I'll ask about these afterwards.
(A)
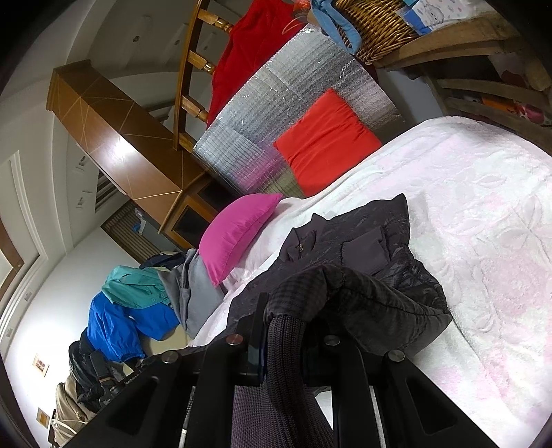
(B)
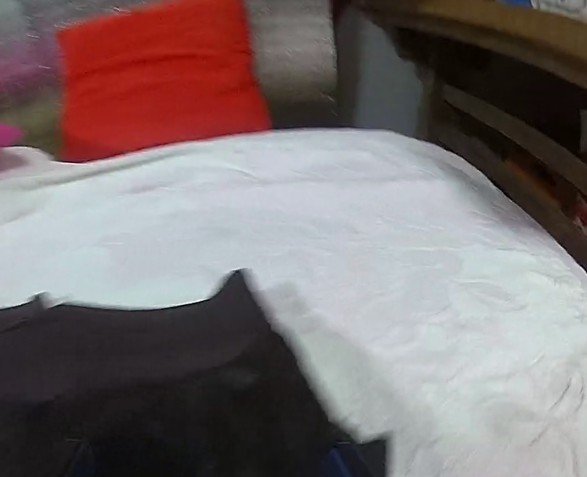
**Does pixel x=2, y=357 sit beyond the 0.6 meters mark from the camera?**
No

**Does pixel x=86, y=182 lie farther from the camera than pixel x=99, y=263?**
Yes

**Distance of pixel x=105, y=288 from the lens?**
0.355 meters

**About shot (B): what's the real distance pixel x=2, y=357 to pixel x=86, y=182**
0.372 meters

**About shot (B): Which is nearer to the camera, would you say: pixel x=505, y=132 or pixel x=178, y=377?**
Pixel x=178, y=377

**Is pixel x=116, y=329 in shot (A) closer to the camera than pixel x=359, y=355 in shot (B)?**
No

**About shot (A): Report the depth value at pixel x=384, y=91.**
0.691 meters

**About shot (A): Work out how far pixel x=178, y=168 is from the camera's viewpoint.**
1.131 meters

